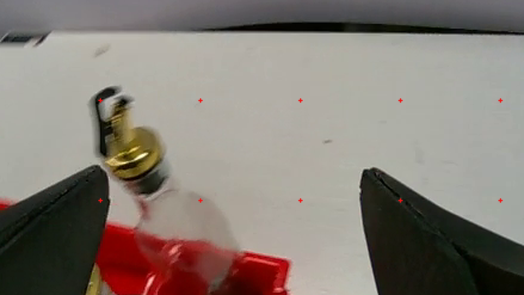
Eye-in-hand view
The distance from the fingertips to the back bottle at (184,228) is 179mm.
